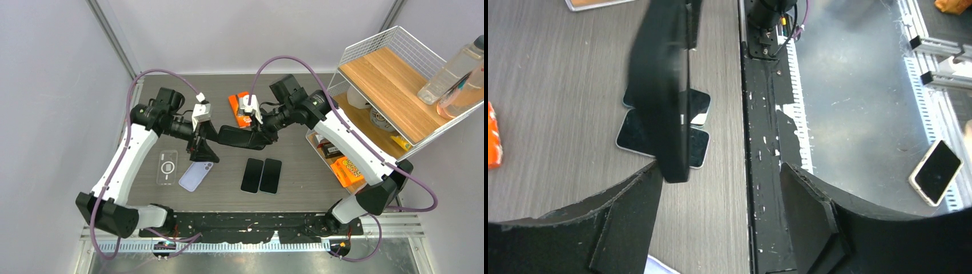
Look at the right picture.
Query: you're the gripper. is the phone case at pixel (x=699, y=105) less than 0.4m from your fingertips?
[A] Yes
[B] No
Result: [A] Yes
